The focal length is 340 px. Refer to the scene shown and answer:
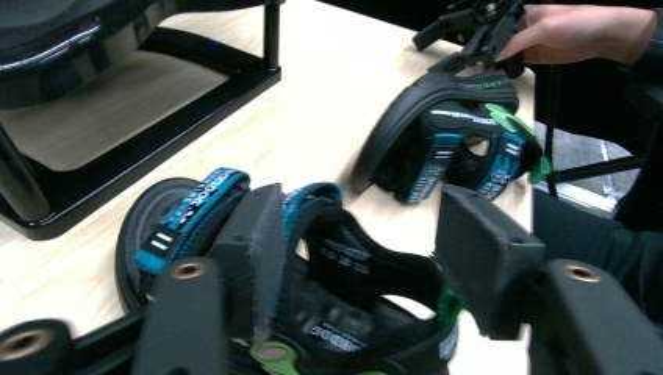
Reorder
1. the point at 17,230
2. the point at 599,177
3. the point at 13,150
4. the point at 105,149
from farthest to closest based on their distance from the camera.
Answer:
the point at 599,177 → the point at 105,149 → the point at 17,230 → the point at 13,150

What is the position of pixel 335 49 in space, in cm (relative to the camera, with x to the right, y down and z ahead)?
(0.5, -18.4, 44.9)

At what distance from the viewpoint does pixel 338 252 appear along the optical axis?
0.150 m

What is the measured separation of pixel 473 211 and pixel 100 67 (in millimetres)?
195

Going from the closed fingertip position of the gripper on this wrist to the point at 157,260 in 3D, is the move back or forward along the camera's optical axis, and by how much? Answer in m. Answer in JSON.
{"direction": "forward", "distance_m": 0.029}

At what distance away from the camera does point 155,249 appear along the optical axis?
0.147 m

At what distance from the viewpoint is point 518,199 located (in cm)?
29.5

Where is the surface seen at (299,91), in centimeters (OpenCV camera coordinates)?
(-3.5, -10.4, 36.6)

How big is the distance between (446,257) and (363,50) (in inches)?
16.42

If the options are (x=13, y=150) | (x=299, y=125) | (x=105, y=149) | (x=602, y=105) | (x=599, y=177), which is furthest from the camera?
(x=599, y=177)

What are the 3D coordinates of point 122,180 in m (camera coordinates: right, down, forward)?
(-0.148, -0.005, 0.238)

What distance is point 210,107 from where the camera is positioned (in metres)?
0.305

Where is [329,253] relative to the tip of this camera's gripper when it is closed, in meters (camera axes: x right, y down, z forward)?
(-0.011, 0.022, 0.039)

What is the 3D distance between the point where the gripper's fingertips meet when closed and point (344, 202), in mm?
150

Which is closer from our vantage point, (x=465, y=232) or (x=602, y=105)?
(x=465, y=232)

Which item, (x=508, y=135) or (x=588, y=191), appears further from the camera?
(x=588, y=191)

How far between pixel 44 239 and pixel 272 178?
149 millimetres

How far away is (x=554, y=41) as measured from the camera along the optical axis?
378 mm

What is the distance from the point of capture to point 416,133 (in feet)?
0.768

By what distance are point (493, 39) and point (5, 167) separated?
419 millimetres

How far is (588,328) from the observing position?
0.172 feet

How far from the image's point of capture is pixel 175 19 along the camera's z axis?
444 millimetres

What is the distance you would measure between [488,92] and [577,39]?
19.9 centimetres

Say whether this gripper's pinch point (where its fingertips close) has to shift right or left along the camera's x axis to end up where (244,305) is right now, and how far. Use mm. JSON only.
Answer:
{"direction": "left", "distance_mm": 28}

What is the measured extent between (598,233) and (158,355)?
16.57 inches

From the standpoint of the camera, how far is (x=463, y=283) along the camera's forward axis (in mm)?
87

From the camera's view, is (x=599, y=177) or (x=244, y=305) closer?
(x=244, y=305)
